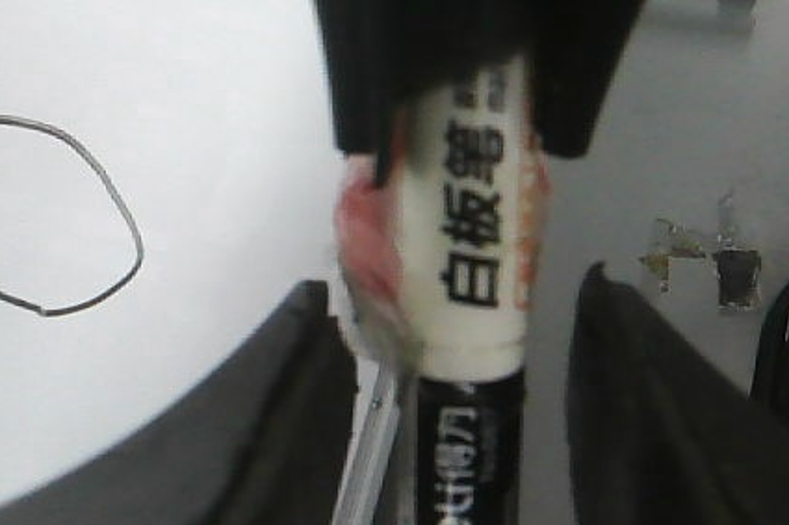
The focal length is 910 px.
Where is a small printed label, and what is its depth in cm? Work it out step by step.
Pixel: (470, 420)
Opposite edges: (416, 486), (517, 490)
Size in the image = √((517 − 416)² + (490 − 486)²) = 101 px
Actual size ≈ 1.2 cm
Distance from the camera = focal length × actual size / size in the image = 910 × 1.2 / 101 = 10.8 cm
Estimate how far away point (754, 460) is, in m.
0.082
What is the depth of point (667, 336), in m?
0.109
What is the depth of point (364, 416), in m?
0.410
